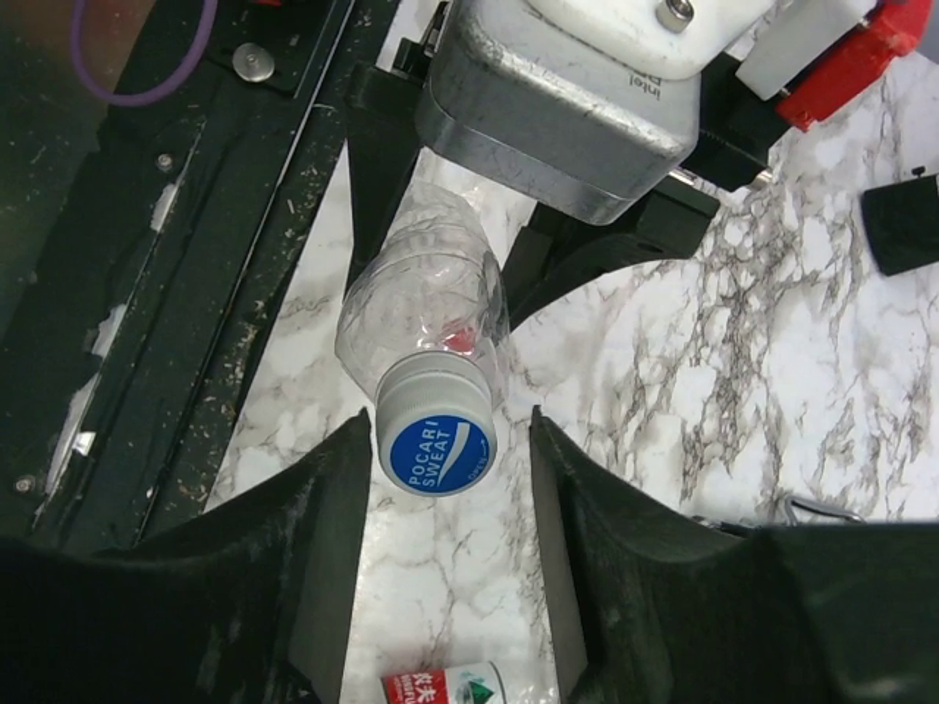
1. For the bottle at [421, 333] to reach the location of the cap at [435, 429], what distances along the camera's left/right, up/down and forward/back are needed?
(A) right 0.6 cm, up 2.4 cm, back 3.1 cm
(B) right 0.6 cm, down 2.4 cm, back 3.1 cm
B
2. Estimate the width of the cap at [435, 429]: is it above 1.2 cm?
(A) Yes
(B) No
A
